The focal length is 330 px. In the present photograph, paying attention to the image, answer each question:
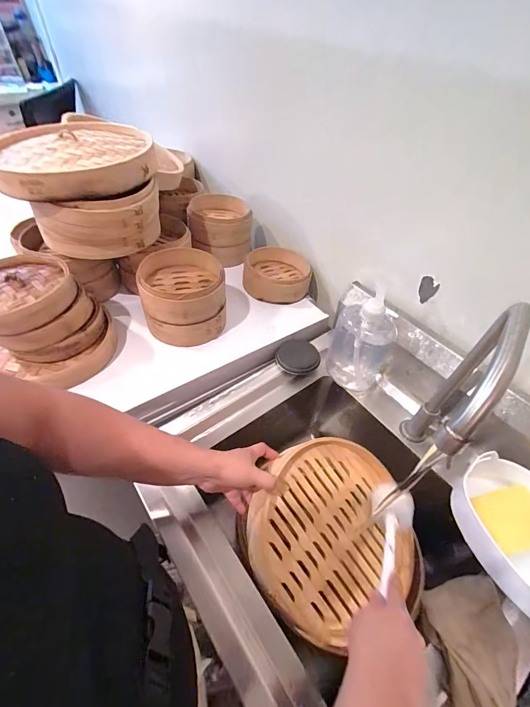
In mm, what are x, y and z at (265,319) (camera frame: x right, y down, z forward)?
(2, -68, 649)

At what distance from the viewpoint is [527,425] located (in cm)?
44.3

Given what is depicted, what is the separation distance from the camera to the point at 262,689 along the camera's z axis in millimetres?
331

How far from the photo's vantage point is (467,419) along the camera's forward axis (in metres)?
0.248

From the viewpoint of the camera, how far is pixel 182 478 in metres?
0.389

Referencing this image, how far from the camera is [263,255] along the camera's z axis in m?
0.735

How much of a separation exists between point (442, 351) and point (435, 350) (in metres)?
0.011

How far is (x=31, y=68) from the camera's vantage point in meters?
1.728

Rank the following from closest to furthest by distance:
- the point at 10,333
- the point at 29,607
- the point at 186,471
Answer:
1. the point at 29,607
2. the point at 186,471
3. the point at 10,333

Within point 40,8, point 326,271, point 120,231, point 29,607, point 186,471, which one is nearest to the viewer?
point 29,607

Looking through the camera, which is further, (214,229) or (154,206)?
(214,229)

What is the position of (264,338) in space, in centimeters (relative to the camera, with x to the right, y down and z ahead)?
(-0.1, -2.9, 61.5)

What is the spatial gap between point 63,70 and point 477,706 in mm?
2358

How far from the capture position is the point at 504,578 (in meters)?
0.381

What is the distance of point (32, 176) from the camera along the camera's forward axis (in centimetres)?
42.6

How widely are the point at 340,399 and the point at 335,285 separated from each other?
23.7 centimetres

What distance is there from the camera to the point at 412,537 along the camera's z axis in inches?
19.56

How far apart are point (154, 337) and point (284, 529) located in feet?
1.260

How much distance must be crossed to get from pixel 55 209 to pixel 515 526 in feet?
2.527

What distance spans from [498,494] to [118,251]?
675 mm

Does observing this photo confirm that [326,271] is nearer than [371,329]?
No

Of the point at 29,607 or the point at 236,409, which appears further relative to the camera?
the point at 236,409

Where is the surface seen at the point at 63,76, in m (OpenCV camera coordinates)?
(-0.968, -1.325, 1.562)
